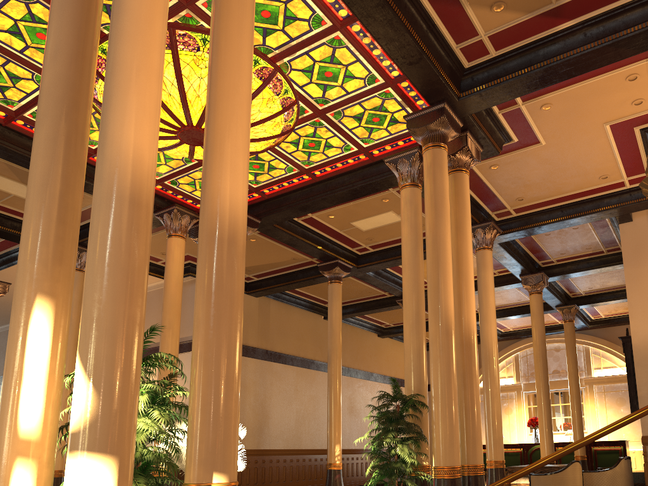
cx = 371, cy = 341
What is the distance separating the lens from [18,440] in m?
3.42

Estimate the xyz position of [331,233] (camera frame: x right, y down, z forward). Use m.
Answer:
(-0.87, -2.53, 12.90)

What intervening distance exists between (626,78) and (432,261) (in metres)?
3.79

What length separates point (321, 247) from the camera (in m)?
13.1

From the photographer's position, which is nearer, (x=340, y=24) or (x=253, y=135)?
(x=340, y=24)

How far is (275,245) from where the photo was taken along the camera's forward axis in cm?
1359

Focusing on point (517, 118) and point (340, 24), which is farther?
point (517, 118)

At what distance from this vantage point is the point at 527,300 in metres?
19.1

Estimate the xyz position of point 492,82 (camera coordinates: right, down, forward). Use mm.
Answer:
(1630, -3479, 7407)

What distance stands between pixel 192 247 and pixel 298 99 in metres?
6.72

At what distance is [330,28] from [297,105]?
1456 mm

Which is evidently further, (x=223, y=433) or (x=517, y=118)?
(x=517, y=118)

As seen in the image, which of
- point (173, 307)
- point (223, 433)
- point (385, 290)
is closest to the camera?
point (223, 433)

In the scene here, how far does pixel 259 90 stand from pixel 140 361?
17.5 feet

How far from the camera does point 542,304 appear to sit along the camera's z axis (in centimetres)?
1513

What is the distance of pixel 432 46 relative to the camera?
6886 mm

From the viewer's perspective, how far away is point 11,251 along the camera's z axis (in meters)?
13.5

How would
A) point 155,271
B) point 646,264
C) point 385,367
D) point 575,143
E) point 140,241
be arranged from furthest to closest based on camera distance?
point 385,367, point 155,271, point 646,264, point 575,143, point 140,241

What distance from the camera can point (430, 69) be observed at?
7035 mm

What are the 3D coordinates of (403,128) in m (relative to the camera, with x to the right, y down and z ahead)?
(0.53, -3.39, 8.80)

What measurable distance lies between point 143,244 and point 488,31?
5.54 meters

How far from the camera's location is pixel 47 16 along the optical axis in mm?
6428

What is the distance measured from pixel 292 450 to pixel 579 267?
10.1m
